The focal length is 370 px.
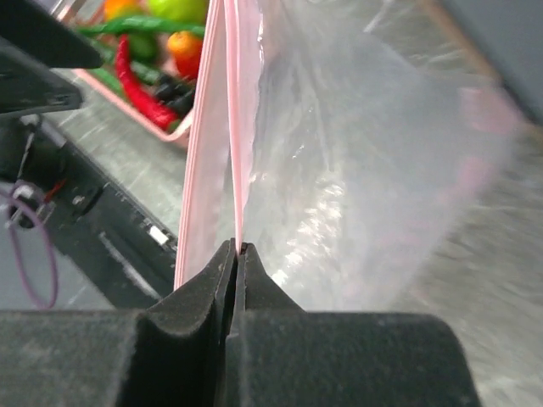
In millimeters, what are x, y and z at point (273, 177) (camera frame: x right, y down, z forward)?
(2, -32, 462)

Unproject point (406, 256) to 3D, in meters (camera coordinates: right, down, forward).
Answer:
(0.146, 0.057, 0.406)

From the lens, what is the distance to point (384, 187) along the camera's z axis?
42.6 cm

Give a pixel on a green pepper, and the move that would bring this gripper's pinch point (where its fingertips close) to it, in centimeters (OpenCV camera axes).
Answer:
[141, 24], offset (-16.0, -25.7, 32.9)

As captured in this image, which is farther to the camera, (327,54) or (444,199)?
(327,54)

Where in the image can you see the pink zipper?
(235, 126)

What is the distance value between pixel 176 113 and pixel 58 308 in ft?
1.05

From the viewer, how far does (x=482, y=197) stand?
0.40 metres

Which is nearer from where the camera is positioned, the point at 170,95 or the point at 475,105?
the point at 475,105

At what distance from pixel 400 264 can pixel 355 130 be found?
0.16m

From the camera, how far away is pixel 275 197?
45.7cm

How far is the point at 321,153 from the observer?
45.3 centimetres

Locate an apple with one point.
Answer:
(180, 9)

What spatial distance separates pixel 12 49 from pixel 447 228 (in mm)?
405

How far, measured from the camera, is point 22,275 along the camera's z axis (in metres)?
0.53

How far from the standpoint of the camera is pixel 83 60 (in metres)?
0.27

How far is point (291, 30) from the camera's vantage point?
19.50 inches

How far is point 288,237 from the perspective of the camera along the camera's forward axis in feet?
1.45

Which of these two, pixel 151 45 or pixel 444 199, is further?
pixel 151 45

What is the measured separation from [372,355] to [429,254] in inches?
15.96
